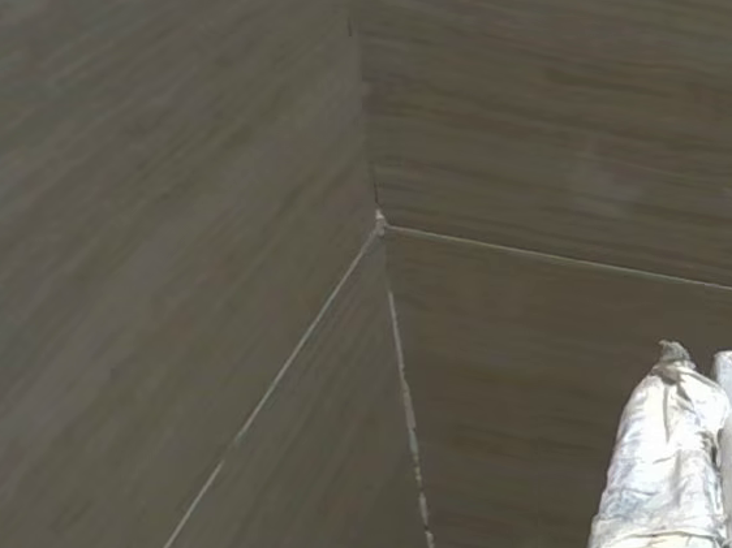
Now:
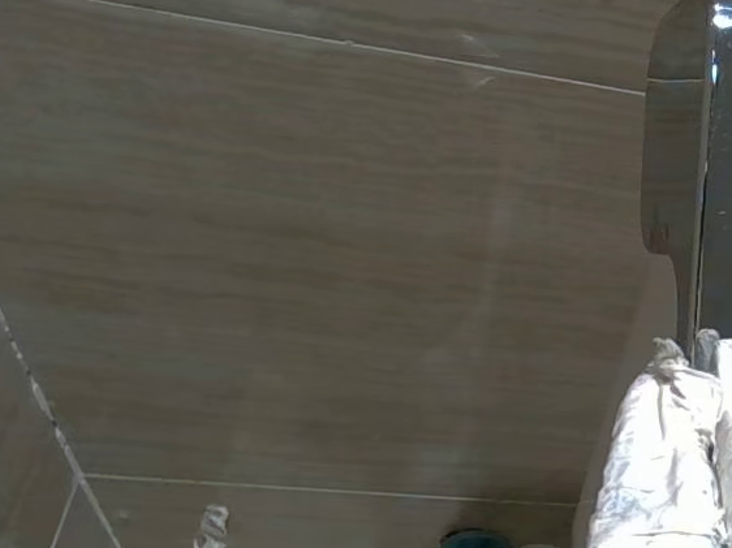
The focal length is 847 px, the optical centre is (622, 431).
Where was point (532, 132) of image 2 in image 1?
out of view
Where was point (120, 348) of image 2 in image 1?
[491, 479]
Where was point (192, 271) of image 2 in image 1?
[558, 430]
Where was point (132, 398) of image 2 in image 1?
[489, 516]
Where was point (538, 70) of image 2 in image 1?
out of view
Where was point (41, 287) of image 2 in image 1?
[450, 433]
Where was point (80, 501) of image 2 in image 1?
out of view
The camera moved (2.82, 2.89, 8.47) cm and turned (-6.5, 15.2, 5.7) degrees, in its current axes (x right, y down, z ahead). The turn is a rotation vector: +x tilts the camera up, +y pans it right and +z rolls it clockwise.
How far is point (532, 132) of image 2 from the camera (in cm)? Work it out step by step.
Same point in image 1: out of view, so can't triangulate
Depth by eye ≈ 35.8 cm
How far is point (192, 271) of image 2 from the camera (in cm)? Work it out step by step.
Same point in image 1: (558, 430)
Lens distortion: small
Corrected for the turn = (558, 430) rotated by (6.5, -15.2, -5.7) degrees = (316, 349)
Parallax in x = 316 - 192 = 124 px
Pixels from centre = 316 - 622 = -306 px
Depth = (focal length × move right - pixels from centre × move ahead) / parallax = (847 × 2.82 - (-306) × 8.47) / 124 = (2388.54 - (-2591.82)) / 124 = 4980.36 / 124 = 40.2 cm
